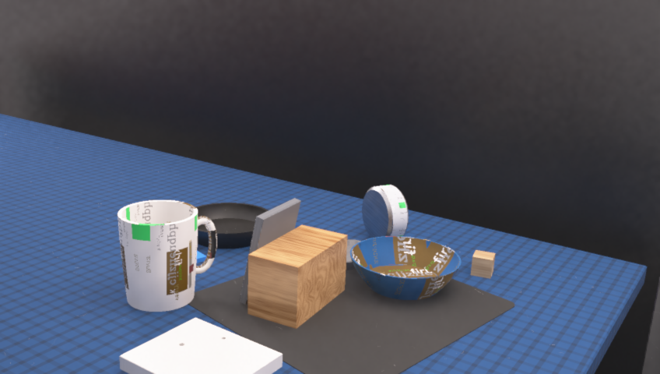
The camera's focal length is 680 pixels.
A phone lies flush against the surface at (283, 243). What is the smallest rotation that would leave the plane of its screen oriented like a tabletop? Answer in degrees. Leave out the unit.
0
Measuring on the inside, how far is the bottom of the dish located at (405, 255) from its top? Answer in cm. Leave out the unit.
3.3
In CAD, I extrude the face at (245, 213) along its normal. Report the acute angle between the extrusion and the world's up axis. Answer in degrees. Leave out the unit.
66
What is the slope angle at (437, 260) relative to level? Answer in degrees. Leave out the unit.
57
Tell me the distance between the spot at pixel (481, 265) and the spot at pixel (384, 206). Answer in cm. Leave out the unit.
16.4
